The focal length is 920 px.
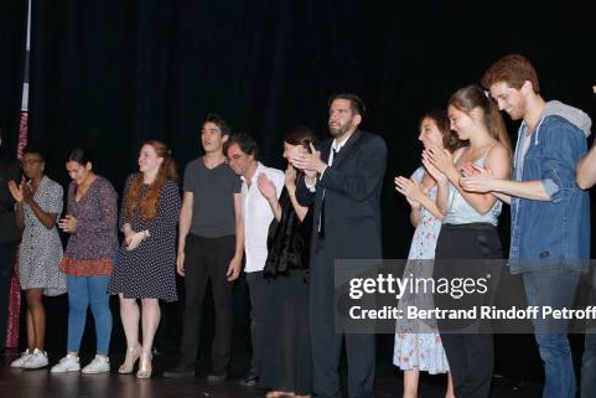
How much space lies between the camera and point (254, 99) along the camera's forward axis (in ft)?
23.2

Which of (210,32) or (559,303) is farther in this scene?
(210,32)

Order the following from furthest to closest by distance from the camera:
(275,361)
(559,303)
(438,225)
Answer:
(275,361) > (438,225) > (559,303)

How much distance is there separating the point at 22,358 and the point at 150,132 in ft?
6.97

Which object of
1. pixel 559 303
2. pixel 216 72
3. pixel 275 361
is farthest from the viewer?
pixel 216 72

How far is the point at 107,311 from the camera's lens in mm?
6153

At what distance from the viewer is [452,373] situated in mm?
4097

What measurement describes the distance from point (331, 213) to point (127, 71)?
3570mm

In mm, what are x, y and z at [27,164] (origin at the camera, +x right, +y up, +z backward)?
(-1917, 247, -6489)

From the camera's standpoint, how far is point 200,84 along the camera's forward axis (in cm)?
741

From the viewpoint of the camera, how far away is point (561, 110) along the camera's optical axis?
3.73 meters

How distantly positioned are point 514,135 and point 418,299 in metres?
1.94

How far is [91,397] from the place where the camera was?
5.10 m

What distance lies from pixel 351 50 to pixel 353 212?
2228 millimetres

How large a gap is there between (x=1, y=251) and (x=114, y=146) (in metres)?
1.57

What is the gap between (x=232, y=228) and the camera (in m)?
6.01

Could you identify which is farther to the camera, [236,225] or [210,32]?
[210,32]

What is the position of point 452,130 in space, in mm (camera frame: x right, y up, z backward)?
(709, 312, -4254)

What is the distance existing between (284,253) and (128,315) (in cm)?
137

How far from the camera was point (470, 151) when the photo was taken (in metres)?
4.16

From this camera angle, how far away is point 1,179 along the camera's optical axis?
6381 mm

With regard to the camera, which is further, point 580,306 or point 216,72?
point 216,72

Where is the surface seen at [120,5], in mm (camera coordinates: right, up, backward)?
(-1485, 1620, -7704)
